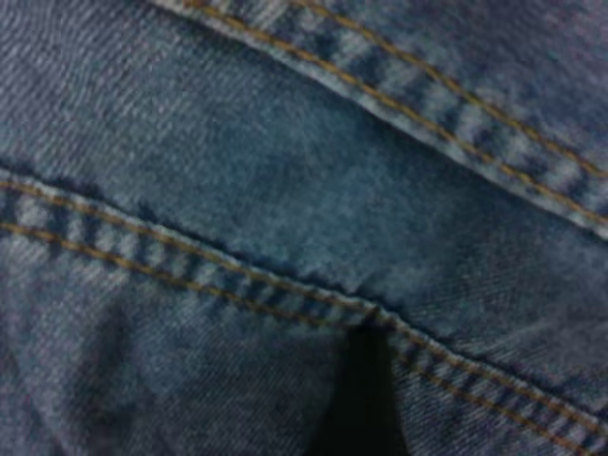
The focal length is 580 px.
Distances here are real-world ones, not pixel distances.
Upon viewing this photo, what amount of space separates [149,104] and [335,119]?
0.04m

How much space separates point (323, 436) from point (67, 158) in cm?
7.1

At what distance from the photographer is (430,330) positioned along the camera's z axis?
0.400ft

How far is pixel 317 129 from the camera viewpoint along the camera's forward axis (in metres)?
0.12

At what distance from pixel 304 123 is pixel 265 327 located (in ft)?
0.14

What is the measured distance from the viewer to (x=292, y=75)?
113 millimetres

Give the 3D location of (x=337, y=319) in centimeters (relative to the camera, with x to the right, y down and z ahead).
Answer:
(0.6, 1.8, 12.1)

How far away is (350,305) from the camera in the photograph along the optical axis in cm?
12.0

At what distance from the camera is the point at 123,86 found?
111 mm

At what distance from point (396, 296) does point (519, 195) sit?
0.03m

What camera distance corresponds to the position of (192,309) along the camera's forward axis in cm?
11.5

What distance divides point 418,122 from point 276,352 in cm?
5.4

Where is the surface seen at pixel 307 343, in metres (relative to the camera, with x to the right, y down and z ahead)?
(-0.001, 0.022, 0.120)

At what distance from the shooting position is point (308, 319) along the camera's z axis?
120mm

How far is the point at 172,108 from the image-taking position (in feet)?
0.36

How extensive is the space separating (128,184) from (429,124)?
0.06m

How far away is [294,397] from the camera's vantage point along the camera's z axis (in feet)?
0.39

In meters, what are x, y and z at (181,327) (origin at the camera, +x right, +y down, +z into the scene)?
(-0.025, 0.018, 0.115)
